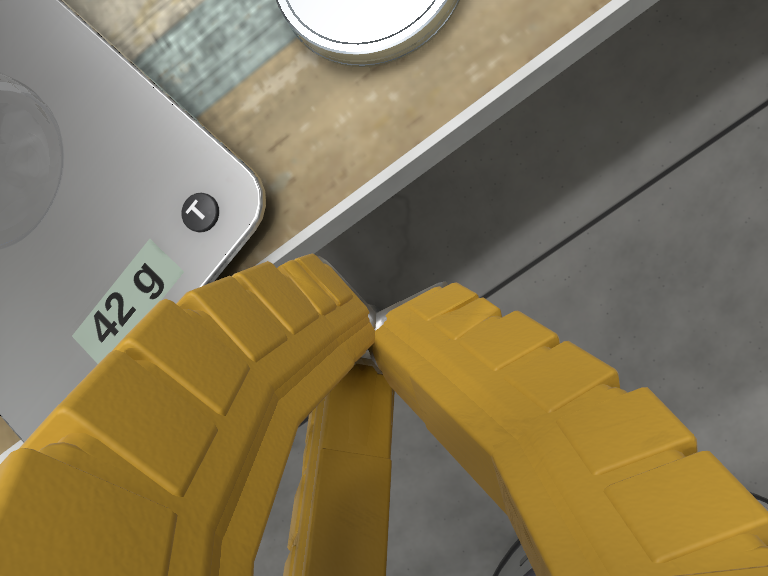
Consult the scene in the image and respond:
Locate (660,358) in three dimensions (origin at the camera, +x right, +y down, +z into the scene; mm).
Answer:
(416, 106, 963)

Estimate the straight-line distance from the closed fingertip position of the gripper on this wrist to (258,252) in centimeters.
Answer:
17.7

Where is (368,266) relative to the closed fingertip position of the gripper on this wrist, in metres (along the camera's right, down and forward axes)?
(-0.022, -0.048, 0.942)

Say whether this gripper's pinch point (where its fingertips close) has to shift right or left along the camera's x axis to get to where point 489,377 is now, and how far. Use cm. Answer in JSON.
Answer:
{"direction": "right", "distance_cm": 2.1}

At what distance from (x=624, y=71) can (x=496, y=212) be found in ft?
0.966

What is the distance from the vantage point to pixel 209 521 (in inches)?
2.40

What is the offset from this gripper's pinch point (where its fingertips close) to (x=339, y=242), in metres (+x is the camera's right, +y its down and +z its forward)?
(-0.072, -0.089, 0.957)

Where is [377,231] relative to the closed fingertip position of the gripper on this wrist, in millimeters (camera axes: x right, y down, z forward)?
(-7, -107, 943)

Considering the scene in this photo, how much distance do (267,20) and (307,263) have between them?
0.755 feet

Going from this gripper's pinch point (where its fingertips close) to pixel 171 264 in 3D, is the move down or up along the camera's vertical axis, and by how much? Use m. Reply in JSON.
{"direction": "up", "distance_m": 0.022}

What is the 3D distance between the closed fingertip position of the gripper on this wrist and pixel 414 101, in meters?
0.182

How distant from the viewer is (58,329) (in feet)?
0.992

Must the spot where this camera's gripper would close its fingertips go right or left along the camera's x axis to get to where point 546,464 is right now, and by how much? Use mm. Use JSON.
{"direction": "right", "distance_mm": 25}

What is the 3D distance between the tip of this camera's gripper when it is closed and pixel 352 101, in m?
0.188

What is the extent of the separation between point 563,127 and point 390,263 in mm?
353

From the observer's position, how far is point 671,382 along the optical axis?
95.7cm

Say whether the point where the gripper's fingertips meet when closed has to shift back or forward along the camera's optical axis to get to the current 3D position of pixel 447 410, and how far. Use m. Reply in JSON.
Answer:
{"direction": "back", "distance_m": 0.036}

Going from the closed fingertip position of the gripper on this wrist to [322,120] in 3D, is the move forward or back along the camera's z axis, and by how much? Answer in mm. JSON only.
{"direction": "forward", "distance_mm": 163}

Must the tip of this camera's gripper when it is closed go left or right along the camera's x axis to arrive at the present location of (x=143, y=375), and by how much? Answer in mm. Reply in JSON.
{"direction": "left", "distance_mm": 21}

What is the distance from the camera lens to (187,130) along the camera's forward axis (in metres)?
0.294
